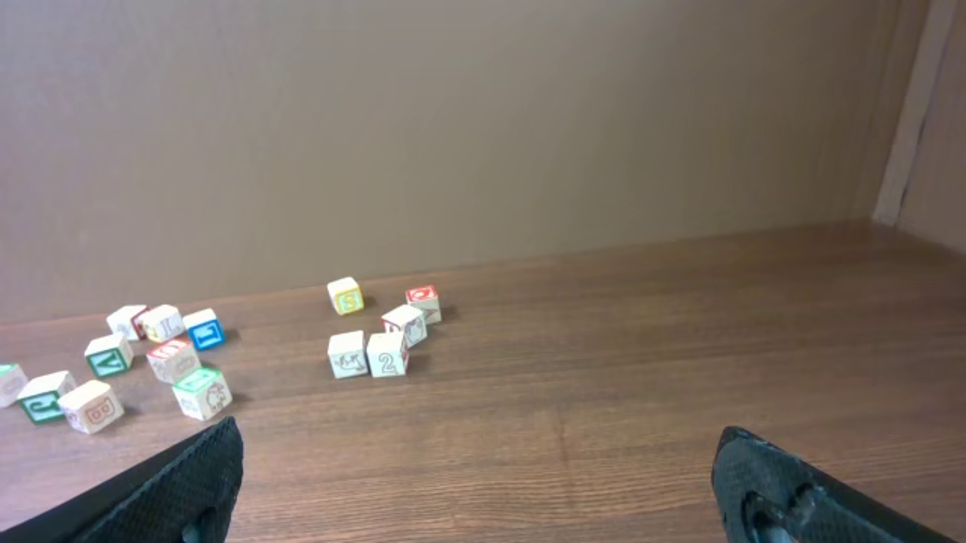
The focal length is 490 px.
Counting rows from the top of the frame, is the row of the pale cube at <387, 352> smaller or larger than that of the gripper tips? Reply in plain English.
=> The row number is smaller for the pale cube at <387, 352>.
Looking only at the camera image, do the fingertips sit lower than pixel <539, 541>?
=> No.
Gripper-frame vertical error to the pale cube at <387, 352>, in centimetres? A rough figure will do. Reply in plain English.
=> Move the gripper 17 cm down.
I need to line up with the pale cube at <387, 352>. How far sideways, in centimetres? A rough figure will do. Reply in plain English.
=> 8 cm left.
